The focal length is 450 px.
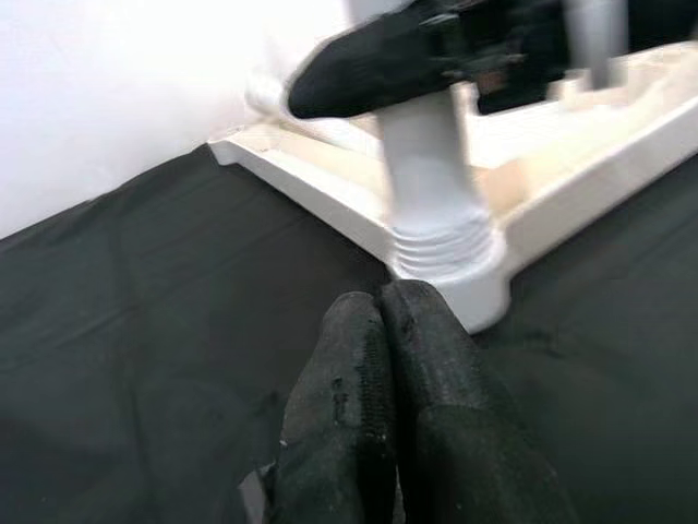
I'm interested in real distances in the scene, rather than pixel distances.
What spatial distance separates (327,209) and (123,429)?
0.186 metres

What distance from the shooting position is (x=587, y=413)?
0.169 m

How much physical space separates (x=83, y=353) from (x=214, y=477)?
0.186m

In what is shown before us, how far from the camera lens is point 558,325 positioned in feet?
0.671

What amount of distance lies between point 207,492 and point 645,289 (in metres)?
0.221

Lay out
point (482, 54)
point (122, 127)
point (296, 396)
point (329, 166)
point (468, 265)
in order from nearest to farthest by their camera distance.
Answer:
point (296, 396), point (482, 54), point (468, 265), point (329, 166), point (122, 127)

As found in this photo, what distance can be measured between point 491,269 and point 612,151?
11.3 centimetres

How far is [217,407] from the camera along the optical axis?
234 mm

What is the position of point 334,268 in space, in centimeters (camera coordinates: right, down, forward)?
(-1.3, 0.5, 30.0)

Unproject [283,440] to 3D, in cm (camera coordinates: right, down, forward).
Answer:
(-1.0, 2.5, 6.2)

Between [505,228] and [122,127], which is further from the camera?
[122,127]

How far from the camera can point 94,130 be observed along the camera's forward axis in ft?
2.060

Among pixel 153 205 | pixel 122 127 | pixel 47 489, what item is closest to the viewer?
pixel 47 489

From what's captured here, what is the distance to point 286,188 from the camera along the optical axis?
39.9cm

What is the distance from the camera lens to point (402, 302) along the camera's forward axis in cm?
8.4

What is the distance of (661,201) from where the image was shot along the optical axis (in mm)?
247

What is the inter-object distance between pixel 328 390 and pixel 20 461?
11.25 inches

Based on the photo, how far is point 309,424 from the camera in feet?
0.197

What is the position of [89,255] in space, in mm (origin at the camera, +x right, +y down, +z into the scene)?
(-284, -5, 472)

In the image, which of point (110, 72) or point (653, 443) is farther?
point (110, 72)

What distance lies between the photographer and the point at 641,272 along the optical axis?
21.3 centimetres

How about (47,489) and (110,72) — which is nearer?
(47,489)

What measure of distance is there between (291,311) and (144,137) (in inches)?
20.55
